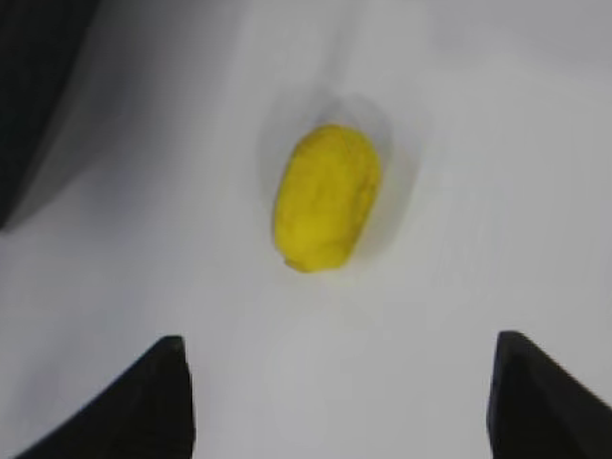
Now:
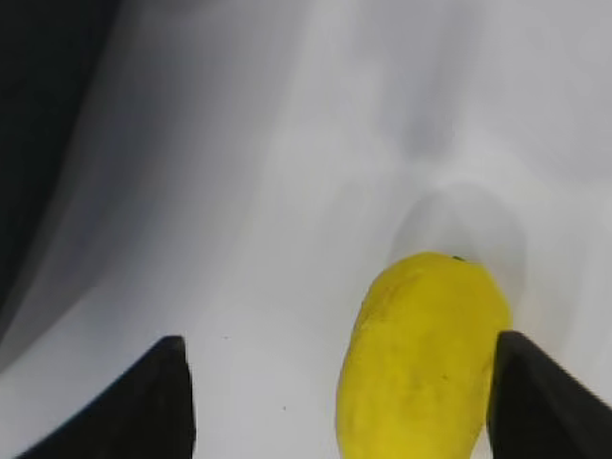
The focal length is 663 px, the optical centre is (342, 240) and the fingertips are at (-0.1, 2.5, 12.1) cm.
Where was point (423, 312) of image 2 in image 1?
[326, 150]
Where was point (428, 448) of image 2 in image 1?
[326, 230]
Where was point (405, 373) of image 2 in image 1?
[314, 186]
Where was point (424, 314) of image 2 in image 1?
[327, 152]
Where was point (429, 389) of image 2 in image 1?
[328, 194]
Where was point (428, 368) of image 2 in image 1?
[328, 183]
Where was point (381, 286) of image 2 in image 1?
[301, 140]
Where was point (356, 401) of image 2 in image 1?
[284, 204]
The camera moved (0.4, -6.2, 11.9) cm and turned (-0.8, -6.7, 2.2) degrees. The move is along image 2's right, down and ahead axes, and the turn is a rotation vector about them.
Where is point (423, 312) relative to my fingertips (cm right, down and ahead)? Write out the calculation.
Match in image 1: (326, 150)
Lens distortion: small
Without the rotation = (326, 150) rotated by (0.8, 6.7, -2.2) degrees = (400, 139)
Parallax in y = 139 − 312 = -173 px
Pixels from centre = 139 − 240 = -101 px
Depth = (focal length × move down − pixels from centre × move ahead) ÷ parallax = (663 × (-6.2) − (-101) × 11.9) ÷ (-173) = (-4110.6 − (-1201.9)) ÷ (-173) = -2908.7 ÷ (-173) = 16.8 cm
Right of the camera = (x − centre x) × depth ÷ focal length = (423 − 342) × 16.8 ÷ 663 = 2.1 cm
Down from the camera = (y − centre y) × depth ÷ focal length = (312 − 240) × 16.8 ÷ 663 = 1.8 cm
From the fingertips = (right, down, depth) − fingertips = (2.1, 1.8, 16.8) − (-0.1, 2.5, 12.1) = (2.2, -0.7, 4.7) cm
If I closed now, would that point be between the fingertips? no
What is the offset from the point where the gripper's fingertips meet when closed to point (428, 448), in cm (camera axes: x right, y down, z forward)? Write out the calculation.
Match in image 1: (326, 230)
Lens distortion: small
Without the rotation = (326, 230) rotated by (0.8, 6.7, -2.2) degrees = (403, 220)
Parallax in y = 220 − 448 = -228 px
Pixels from centre = 220 − 240 = -20 px
Depth = (focal length × move down − pixels from centre × move ahead) ÷ parallax = (663 × (-6.2) − (-20) × 11.9) ÷ (-228) = (-4110.6 − (-238)) ÷ (-228) = -3872.6 ÷ (-228) = 17.0 cm
Right of the camera = (x − centre x) × depth ÷ focal length = (428 − 342) × 17.0 ÷ 663 = 2.2 cm
Down from the camera = (y − centre y) × depth ÷ focal length = (448 − 240) × 17.0 ÷ 663 = 5.3 cm
From the fingertips = (right, down, depth) − fingertips = (2.2, 5.3, 17.0) − (-0.1, 2.5, 12.1) = (2.3, 2.8, 4.9) cm
If I closed now, would that point be between the fingertips? no
